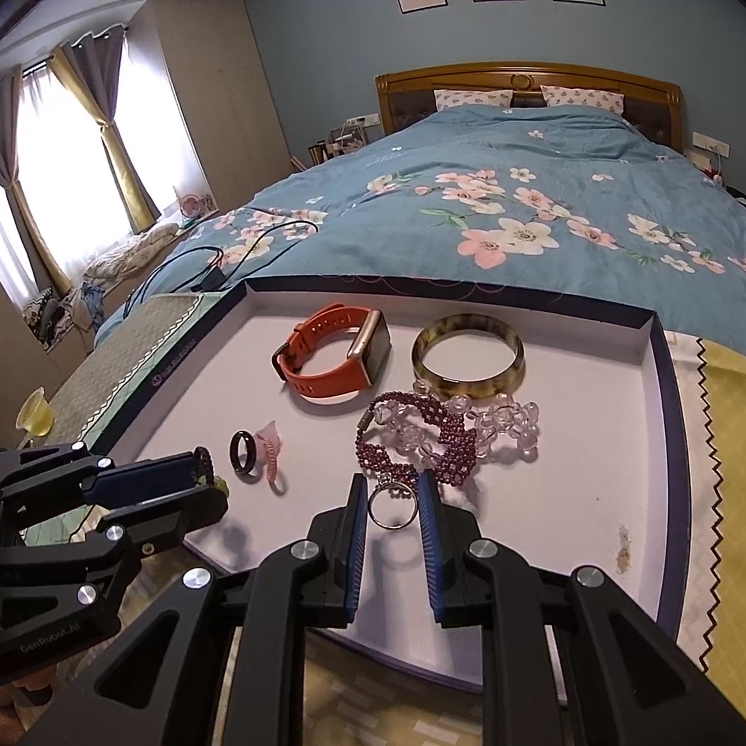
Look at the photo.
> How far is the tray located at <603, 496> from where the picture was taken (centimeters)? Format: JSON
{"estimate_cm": 12.6}
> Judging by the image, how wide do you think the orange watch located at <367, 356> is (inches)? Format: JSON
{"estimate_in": 2.8}
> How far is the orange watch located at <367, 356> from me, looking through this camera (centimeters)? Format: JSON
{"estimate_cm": 18.2}
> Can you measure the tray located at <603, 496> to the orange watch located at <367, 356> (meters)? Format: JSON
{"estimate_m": 0.133}
